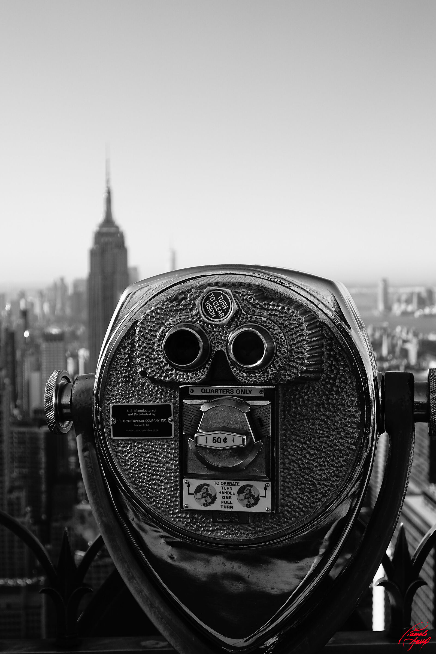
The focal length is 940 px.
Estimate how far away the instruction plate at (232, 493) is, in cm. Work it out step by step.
Opposite edges: (183, 494), (271, 497)
Physical size ≈ 9.0 cm
Apparent size = √((271 − 183)² + (497 − 494)²) = 88 px
Depth = focal length × physical size ÷ apparent size = 940 × 9.0 ÷ 88 = 96.1 cm
